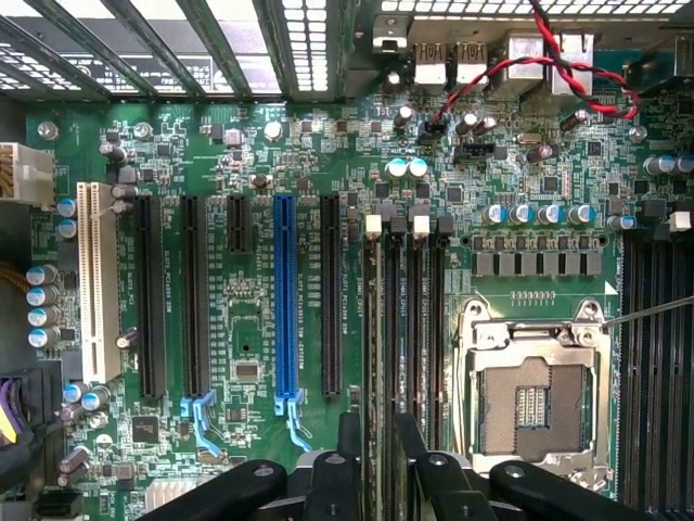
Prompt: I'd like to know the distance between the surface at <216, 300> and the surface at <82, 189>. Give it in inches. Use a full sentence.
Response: The distance from the surface at <216, 300> to the surface at <82, 189> is 2.8 inches.

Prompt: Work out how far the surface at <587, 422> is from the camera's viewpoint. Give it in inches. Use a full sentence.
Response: The depth of the surface at <587, 422> is 8.0 inches.

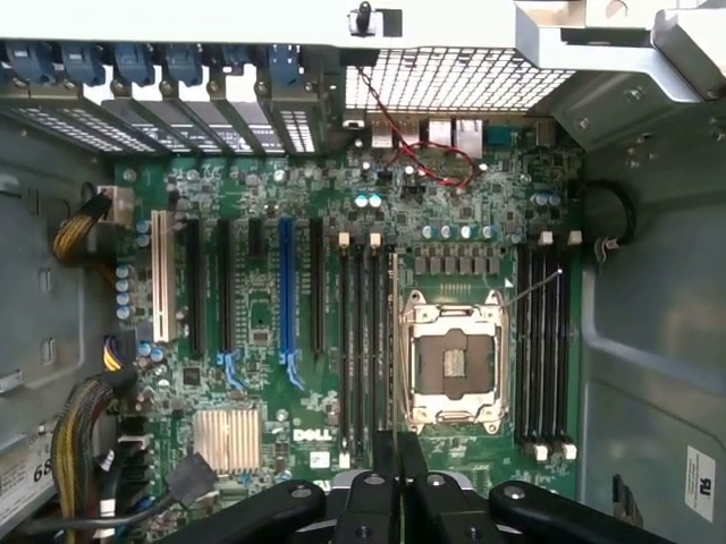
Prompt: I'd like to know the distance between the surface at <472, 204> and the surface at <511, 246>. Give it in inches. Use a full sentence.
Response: The distance from the surface at <472, 204> to the surface at <511, 246> is 1.6 inches.

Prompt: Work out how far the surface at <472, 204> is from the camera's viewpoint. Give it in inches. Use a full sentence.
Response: The depth of the surface at <472, 204> is 12.3 inches.

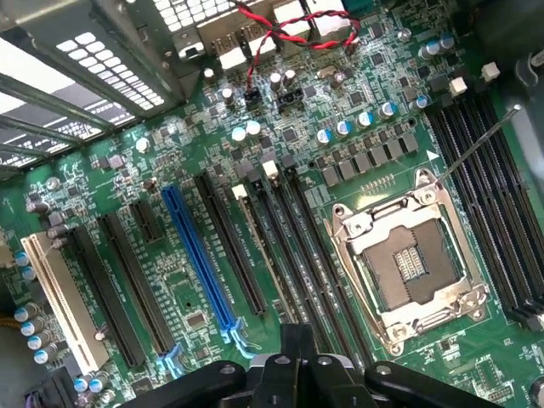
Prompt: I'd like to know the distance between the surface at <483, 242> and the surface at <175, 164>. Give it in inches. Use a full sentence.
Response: The distance from the surface at <483, 242> to the surface at <175, 164> is 7.6 inches.

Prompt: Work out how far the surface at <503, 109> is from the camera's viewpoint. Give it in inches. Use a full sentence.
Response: The depth of the surface at <503, 109> is 8.0 inches.

